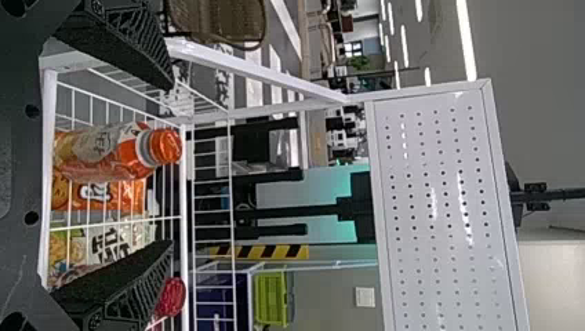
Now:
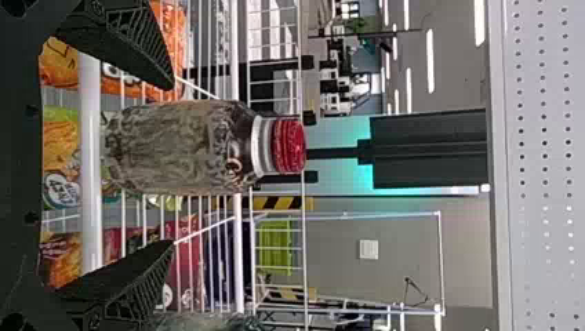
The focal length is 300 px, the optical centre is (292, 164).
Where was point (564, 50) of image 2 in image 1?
[426, 175]
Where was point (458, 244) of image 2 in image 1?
hidden
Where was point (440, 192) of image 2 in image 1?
hidden
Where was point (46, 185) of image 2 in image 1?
hidden
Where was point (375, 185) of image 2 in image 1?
[359, 238]
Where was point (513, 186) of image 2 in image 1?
[395, 286]
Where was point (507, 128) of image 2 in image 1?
[387, 238]
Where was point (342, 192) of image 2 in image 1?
[337, 239]
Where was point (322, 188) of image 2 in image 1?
[317, 235]
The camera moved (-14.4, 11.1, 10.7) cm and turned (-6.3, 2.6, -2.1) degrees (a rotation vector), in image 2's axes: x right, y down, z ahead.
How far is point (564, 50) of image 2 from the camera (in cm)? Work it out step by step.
Same point in image 1: (426, 175)
Lens distortion: small
Without the rotation = (426, 175) rotated by (6.3, -2.6, 2.1) degrees = (410, 147)
Disparity in x = 410 − 564 = -154 px
Pixels from centre = 410 − 292 = 118 px
Depth = (focal length × move right − pixels from centre × move ahead) ÷ disparity = (300 × (-14.4) − 118 × 10.7) ÷ (-154) = (-4320 − 1262.6) ÷ (-154) = -5582.6 ÷ (-154) = 36.3 cm
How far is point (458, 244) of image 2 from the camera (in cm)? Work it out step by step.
Same point in image 1: hidden, so can't triangulate
Depth ≈ 187.2 cm
